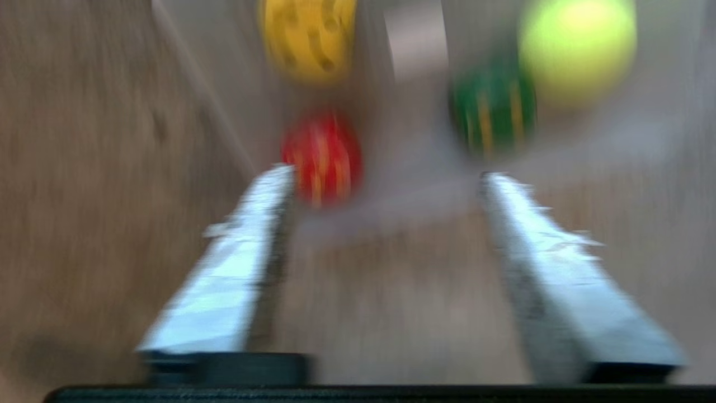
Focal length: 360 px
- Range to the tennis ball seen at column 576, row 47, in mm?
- 212 mm.
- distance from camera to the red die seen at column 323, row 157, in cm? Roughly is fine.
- 25 cm.
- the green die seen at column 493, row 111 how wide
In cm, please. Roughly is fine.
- 6 cm.
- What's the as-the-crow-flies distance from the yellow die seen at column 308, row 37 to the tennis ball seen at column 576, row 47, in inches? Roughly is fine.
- 6 in.
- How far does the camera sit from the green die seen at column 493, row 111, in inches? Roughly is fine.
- 9 in.
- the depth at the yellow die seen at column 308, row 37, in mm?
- 212 mm.
